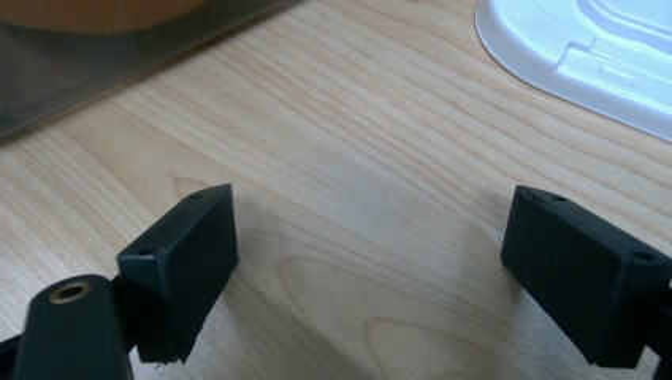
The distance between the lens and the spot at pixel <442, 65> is 138 mm.
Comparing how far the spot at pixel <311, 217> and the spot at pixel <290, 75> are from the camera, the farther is the spot at pixel <290, 75>.
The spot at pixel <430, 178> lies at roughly 114 mm from the camera.
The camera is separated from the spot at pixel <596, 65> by 124 mm.
